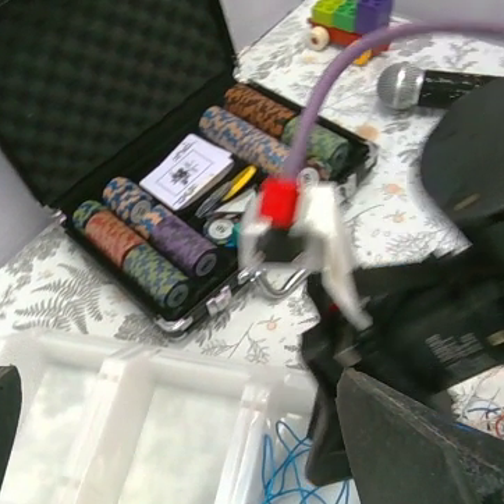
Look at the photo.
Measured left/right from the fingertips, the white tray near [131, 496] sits 4.5 centimeters left.
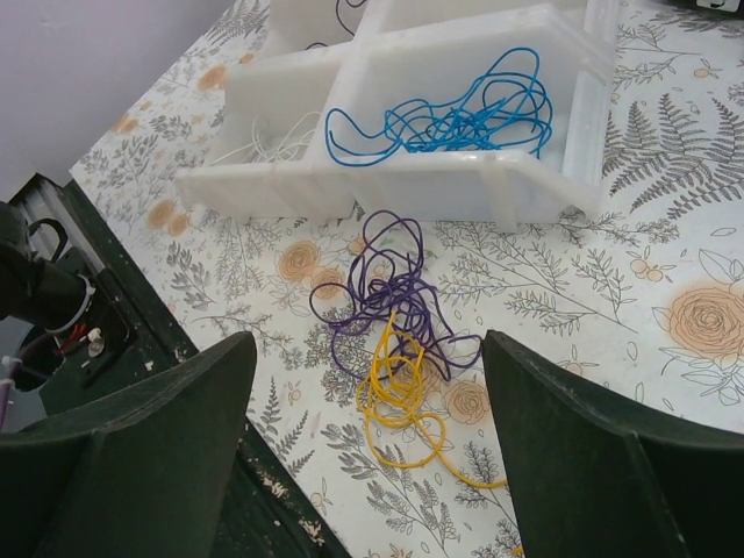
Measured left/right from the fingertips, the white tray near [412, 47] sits 2.9 centimeters right.
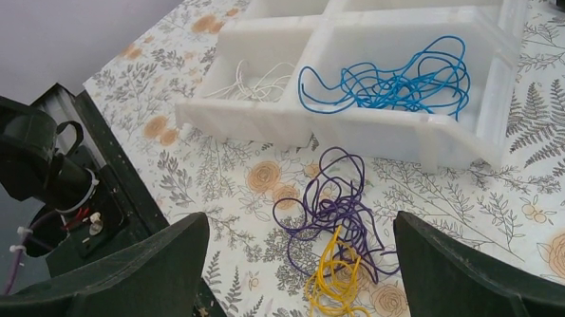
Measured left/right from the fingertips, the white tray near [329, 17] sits 2.7 centimeters right.
